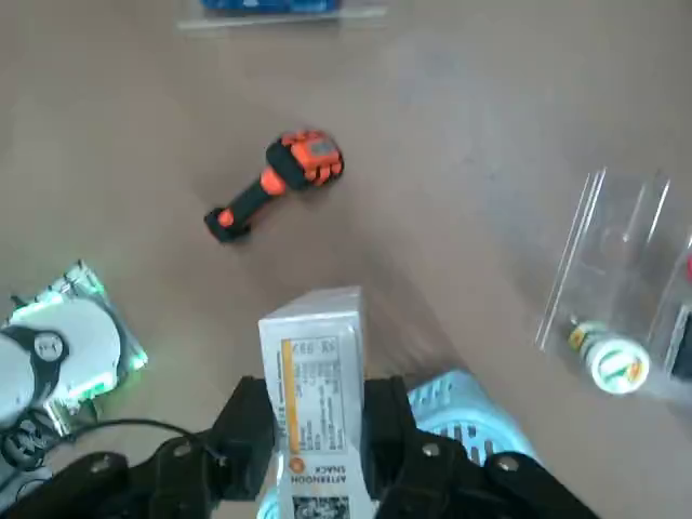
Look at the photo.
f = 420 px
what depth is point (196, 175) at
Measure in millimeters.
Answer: About 621 millimeters.
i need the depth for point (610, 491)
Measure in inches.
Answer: About 22.4 inches.
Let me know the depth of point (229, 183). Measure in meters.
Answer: About 0.612 meters.
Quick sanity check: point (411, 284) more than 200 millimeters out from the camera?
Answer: Yes.
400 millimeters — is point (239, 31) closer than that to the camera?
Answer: No.
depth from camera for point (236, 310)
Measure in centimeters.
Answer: About 64.3 centimeters.
